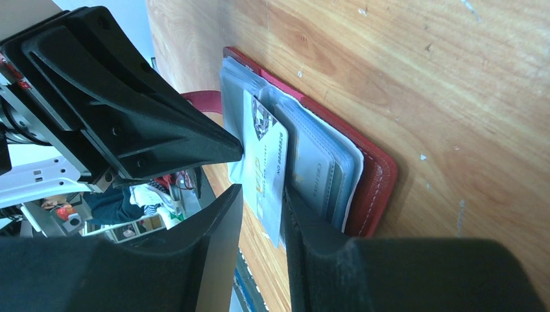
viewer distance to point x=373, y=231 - 11.1 centimetres.
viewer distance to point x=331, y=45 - 10.7 centimetres.
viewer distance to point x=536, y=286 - 6.5 centimetres.
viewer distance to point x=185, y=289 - 5.5 centimetres.
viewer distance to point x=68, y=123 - 15.5 centimetres.
